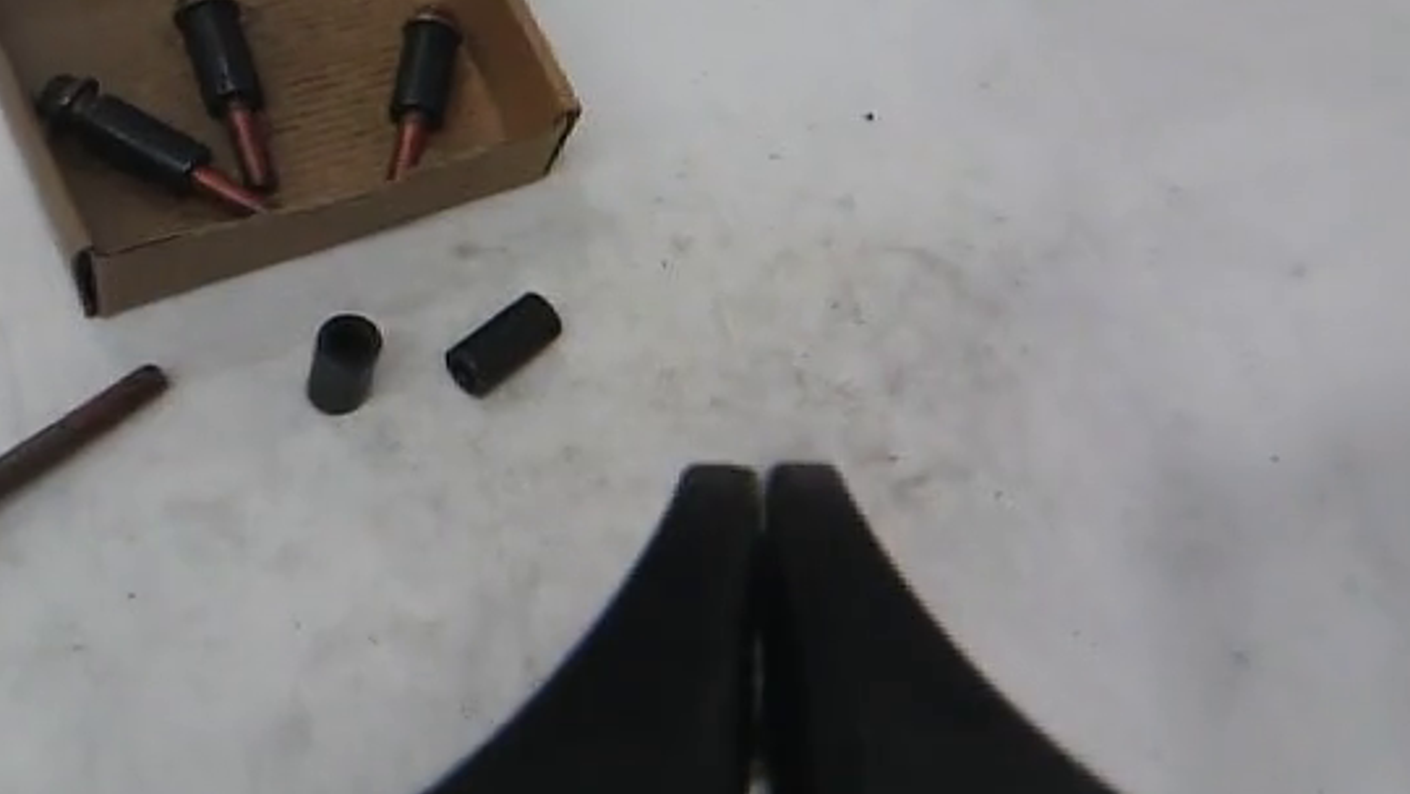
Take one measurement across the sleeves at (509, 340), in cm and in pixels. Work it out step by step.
Real span: about 3.7 cm
Edges: (454, 382), (553, 308)
Span in the image = sqrt((553 - 454)^2 + (382 - 308)^2) = 124 px
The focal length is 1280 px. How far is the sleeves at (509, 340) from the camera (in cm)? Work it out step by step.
Depth = focal length * real span / span in the image = 1280 * 3.7 / 124 = 38.2 cm
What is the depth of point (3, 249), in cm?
37.5
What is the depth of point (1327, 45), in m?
0.65
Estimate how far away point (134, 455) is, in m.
0.36
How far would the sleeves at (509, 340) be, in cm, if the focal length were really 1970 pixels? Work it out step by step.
Depth = focal length * real span / span in the image = 1970 * 3.7 / 124 = 58.8 cm
